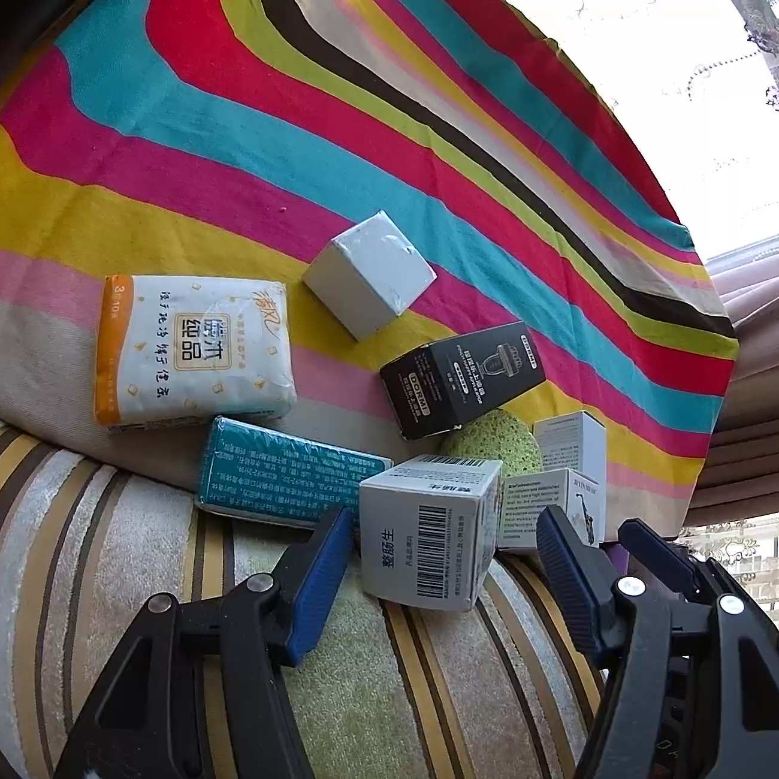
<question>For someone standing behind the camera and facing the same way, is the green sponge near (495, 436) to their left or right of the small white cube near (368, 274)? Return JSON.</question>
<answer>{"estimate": "right"}</answer>
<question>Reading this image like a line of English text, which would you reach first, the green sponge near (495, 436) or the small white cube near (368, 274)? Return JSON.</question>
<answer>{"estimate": "the small white cube"}</answer>
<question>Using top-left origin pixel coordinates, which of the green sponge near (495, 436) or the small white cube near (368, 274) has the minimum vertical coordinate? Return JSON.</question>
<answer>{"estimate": "the small white cube"}</answer>
